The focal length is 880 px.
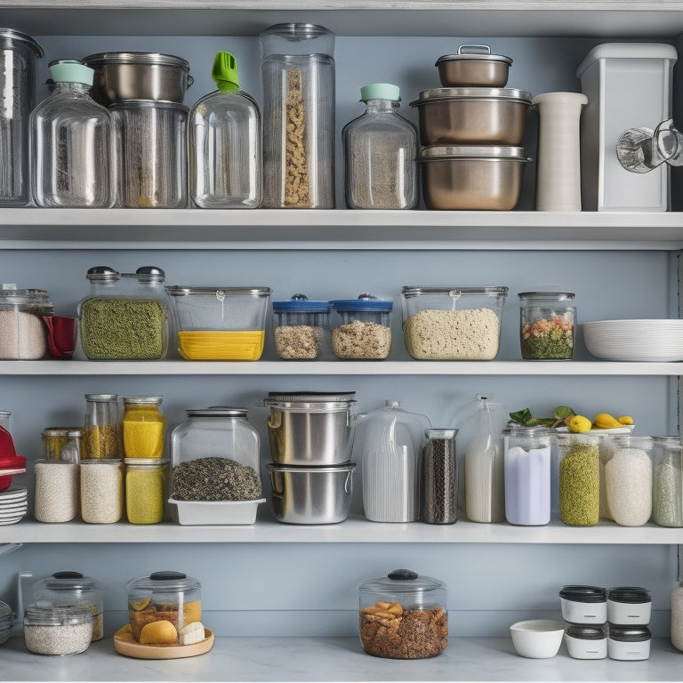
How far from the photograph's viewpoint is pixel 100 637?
6.47 feet

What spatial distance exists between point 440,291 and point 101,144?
768 millimetres

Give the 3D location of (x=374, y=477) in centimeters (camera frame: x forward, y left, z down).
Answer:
(192, -7, 30)

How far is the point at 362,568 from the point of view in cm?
208

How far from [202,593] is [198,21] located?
1306 mm

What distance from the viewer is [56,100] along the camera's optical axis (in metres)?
1.81

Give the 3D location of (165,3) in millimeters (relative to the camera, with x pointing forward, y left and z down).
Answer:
(1811, 361, -695)

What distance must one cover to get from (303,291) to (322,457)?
0.42 metres

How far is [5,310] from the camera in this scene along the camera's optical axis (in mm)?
1859

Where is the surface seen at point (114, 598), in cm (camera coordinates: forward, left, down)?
(207, 53, 60)

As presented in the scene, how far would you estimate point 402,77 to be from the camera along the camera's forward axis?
6.79 feet

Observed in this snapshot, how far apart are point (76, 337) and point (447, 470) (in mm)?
866

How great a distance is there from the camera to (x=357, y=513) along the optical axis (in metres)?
2.02

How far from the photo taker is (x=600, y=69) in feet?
6.18

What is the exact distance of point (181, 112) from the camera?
1.88 m

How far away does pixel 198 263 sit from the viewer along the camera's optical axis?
2.08 metres

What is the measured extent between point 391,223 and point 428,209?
115mm

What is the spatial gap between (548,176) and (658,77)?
320 millimetres
